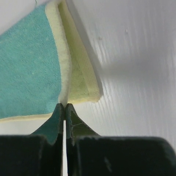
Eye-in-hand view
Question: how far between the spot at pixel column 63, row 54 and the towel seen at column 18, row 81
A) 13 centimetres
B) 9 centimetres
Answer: B

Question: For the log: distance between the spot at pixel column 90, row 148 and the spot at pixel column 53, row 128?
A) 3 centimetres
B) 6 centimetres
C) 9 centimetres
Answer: B

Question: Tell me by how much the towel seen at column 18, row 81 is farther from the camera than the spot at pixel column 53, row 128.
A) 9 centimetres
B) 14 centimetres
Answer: B

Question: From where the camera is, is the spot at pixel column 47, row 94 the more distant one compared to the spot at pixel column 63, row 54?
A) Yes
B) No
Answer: A

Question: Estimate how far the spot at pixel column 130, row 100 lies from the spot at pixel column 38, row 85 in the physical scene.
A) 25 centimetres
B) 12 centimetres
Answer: B

